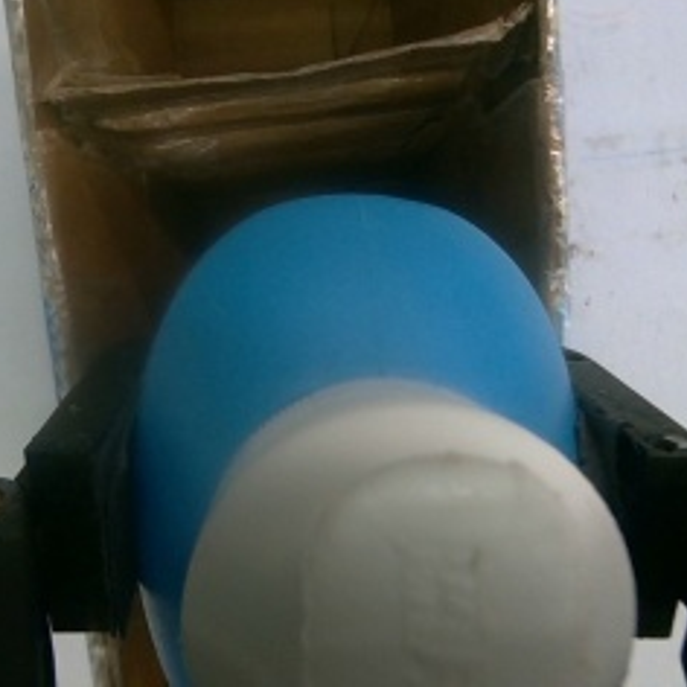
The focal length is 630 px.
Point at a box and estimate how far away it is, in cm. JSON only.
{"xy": [403, 109], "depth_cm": 16.7}
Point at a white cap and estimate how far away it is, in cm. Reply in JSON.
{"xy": [411, 563], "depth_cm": 5.1}
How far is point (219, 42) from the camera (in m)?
0.282
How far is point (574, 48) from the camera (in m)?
0.279
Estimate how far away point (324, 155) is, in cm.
20.8
